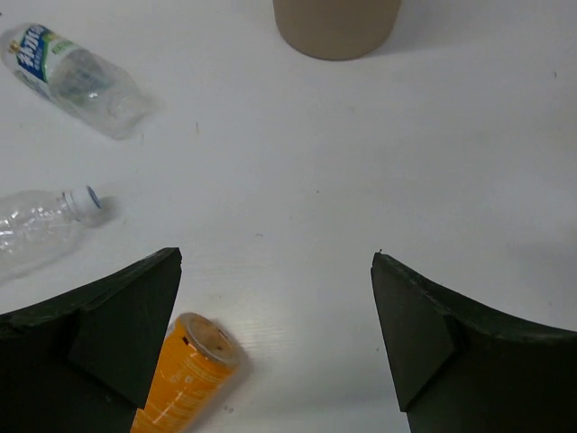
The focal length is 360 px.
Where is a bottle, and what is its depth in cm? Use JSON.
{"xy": [83, 83], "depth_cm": 37.9}
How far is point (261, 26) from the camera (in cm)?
46.5
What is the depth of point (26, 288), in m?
0.34
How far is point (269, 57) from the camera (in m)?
0.45
